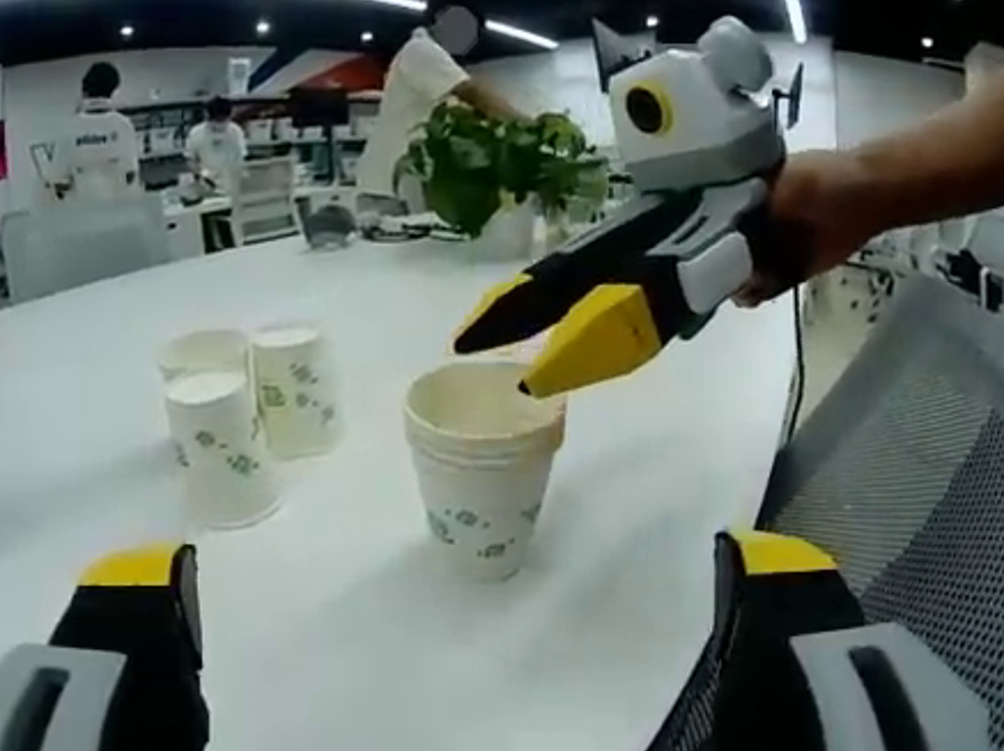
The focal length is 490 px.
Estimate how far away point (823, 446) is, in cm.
26.3
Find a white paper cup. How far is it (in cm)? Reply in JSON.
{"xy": [207, 405], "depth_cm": 24.0}
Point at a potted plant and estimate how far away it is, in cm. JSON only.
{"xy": [490, 171], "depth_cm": 81.6}
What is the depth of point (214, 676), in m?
0.158
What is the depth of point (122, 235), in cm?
96.5
